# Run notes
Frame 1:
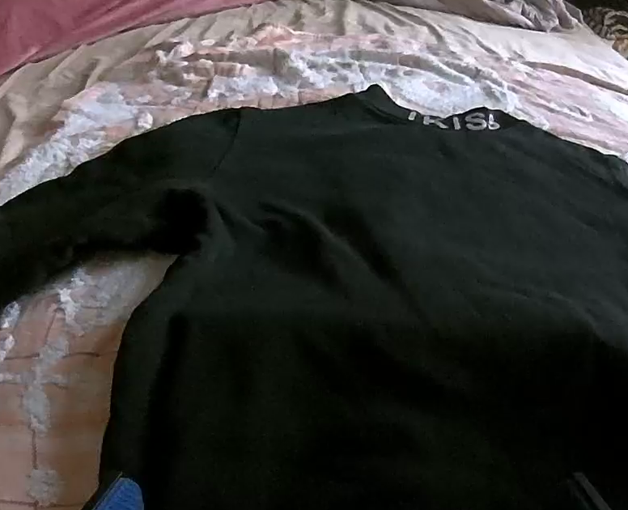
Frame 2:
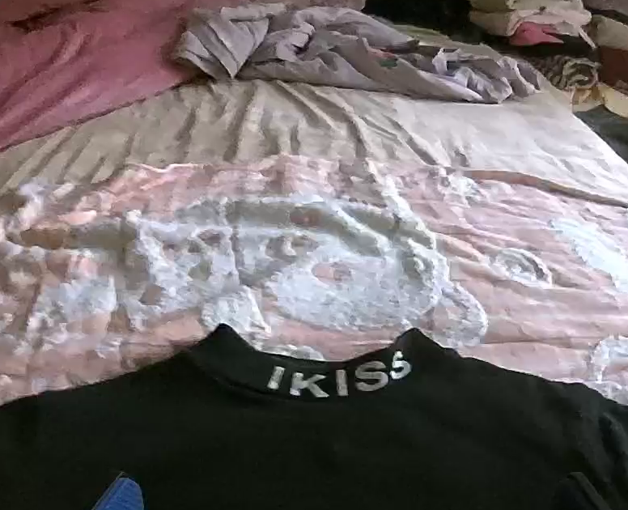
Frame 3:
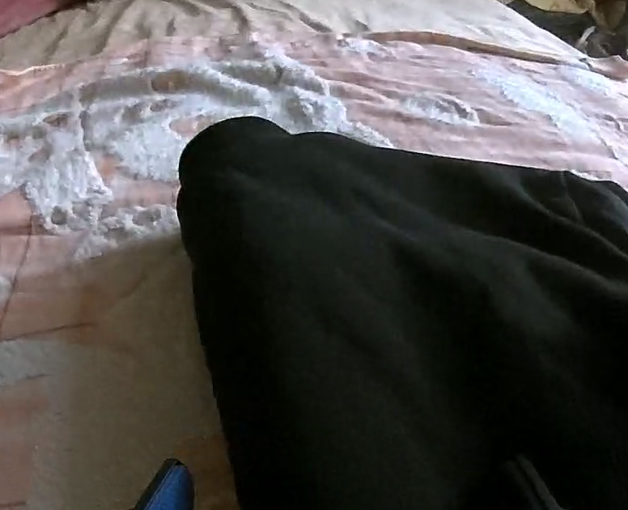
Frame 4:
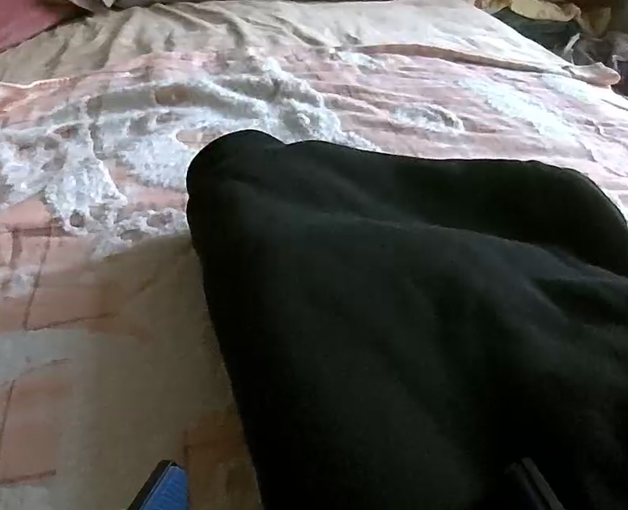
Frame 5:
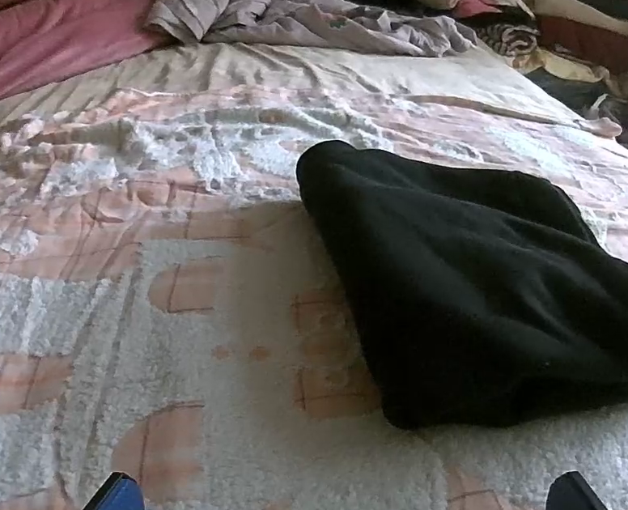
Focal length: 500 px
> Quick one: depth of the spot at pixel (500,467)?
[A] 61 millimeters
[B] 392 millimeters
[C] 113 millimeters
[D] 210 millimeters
D
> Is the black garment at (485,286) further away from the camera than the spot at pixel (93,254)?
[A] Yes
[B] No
B
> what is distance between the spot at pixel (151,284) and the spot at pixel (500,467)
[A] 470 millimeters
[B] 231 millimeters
B
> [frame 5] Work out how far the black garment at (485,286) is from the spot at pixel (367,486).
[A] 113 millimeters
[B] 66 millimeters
A
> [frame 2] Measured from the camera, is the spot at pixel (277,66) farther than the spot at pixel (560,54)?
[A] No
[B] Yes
A
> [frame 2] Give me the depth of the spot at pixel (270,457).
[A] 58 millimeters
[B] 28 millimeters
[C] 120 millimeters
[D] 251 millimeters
D
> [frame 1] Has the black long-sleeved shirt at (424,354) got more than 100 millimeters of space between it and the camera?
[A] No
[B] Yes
B
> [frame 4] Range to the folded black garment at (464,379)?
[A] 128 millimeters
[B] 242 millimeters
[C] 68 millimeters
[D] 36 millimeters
A
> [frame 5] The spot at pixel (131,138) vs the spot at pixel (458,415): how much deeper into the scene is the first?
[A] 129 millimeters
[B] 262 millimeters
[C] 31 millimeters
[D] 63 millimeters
B
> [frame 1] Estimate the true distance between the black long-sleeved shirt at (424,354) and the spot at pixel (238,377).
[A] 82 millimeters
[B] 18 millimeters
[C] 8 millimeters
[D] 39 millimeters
A
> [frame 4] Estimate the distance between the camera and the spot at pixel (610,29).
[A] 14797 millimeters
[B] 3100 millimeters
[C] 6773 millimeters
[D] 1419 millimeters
D
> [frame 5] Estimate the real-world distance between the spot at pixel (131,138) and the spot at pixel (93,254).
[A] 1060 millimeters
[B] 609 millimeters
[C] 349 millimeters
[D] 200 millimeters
D
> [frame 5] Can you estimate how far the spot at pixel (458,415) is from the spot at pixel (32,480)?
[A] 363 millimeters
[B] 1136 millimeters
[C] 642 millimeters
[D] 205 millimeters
D
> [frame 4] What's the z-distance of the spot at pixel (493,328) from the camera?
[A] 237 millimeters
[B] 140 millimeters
B
